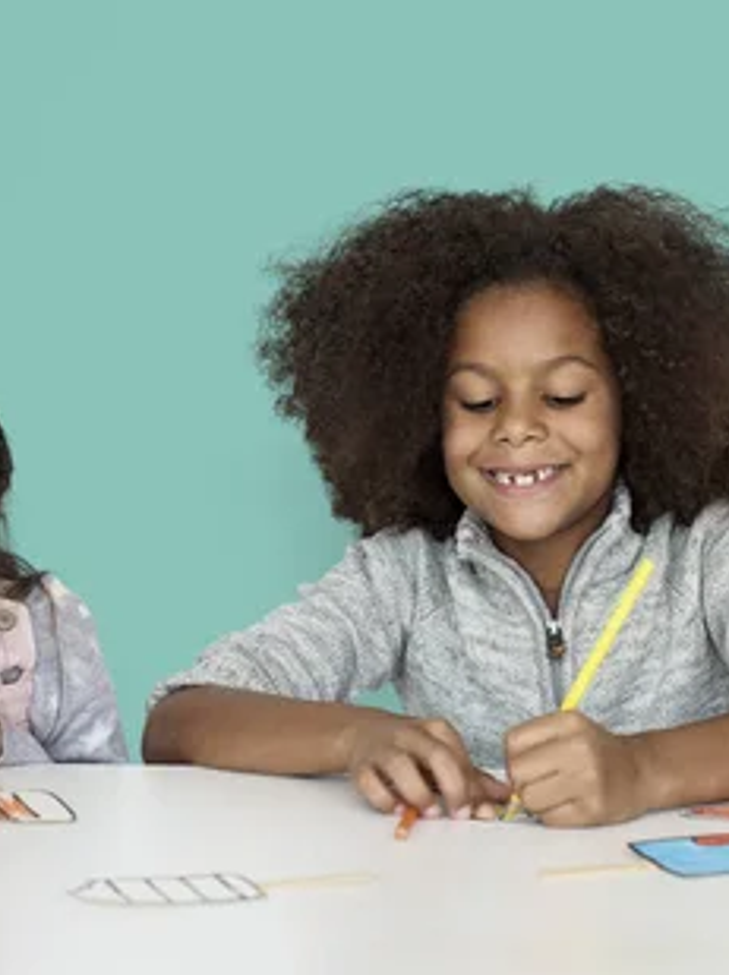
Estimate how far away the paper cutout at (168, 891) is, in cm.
103.8
